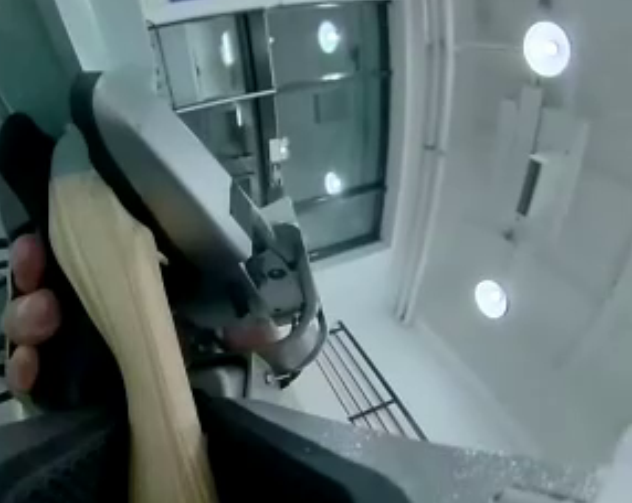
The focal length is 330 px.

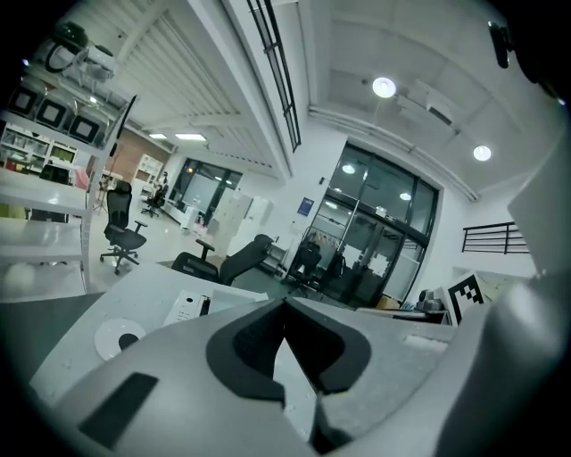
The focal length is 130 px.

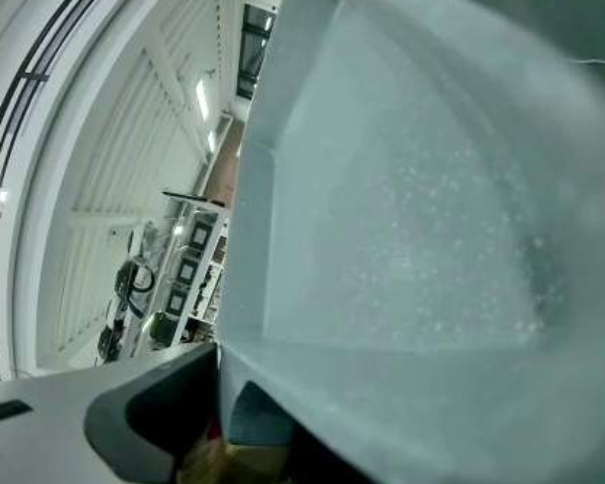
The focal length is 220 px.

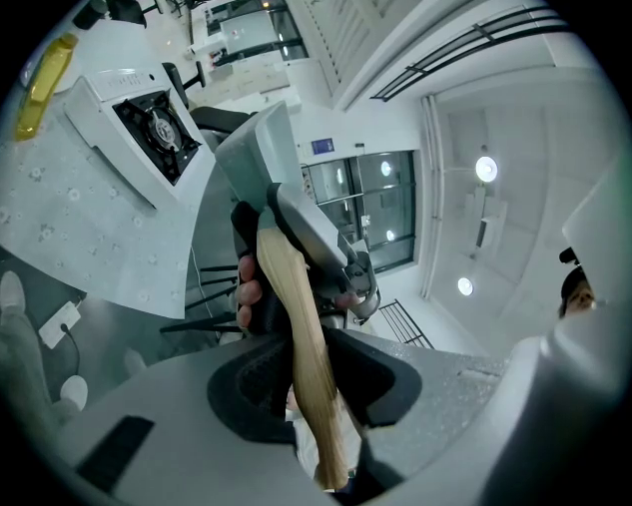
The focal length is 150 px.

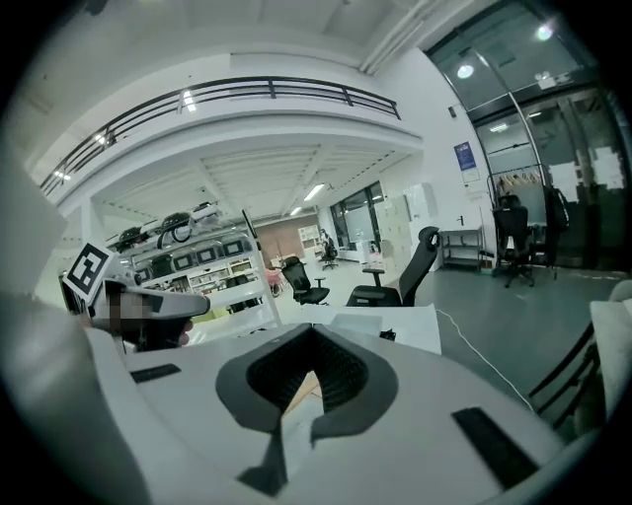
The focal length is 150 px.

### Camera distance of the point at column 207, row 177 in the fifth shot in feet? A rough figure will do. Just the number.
7

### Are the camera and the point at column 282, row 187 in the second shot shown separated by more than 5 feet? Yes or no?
Yes.

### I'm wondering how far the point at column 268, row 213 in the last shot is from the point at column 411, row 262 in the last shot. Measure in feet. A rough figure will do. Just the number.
16

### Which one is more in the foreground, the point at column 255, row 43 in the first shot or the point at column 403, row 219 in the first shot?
point at column 255, row 43 in the first shot

